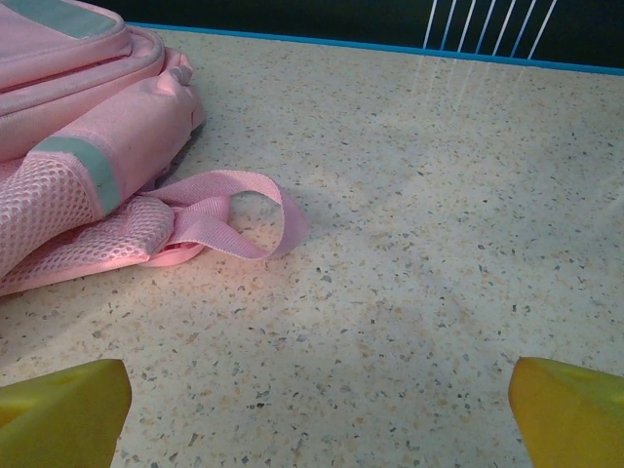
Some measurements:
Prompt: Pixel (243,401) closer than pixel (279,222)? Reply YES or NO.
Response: YES

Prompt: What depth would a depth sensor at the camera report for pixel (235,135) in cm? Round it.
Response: Estimated at 28cm.

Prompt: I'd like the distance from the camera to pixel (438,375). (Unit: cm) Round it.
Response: It's 17cm away.

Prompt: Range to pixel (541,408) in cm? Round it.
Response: The camera is 8cm from pixel (541,408).

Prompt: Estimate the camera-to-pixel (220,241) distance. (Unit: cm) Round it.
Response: Close to 19cm.

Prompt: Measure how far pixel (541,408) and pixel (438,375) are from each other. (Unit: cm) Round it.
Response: Around 9cm.

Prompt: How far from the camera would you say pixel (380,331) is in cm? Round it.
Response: 18cm.

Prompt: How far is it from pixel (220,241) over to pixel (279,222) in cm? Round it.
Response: 4cm or so.

